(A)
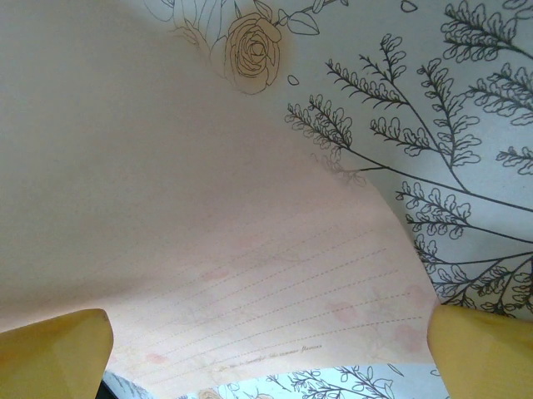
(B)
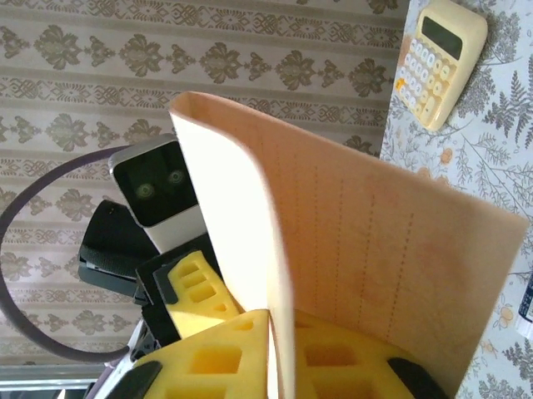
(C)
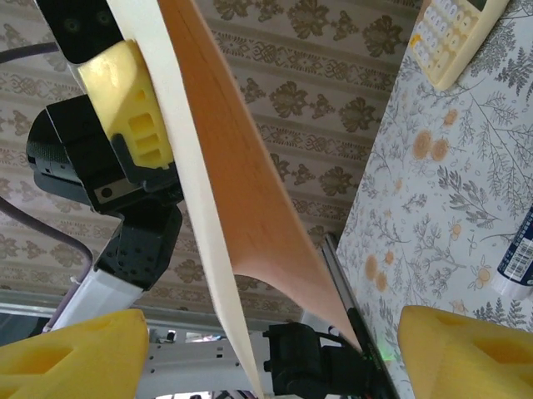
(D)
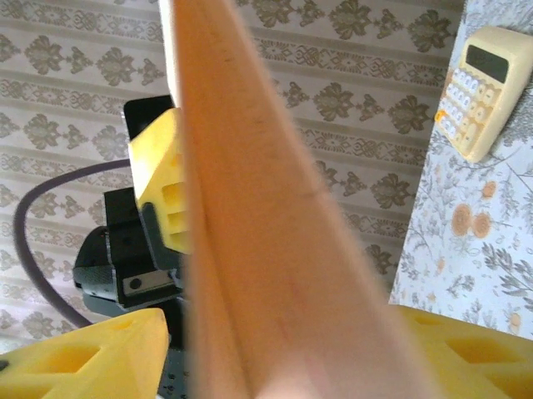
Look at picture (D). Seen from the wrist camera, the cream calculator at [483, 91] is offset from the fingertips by 232 millimeters right.
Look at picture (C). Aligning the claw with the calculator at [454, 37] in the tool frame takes 207 millimeters right and 83 millimeters up.
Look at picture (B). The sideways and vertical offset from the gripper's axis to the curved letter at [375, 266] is 23 millimeters right and 26 millimeters up.
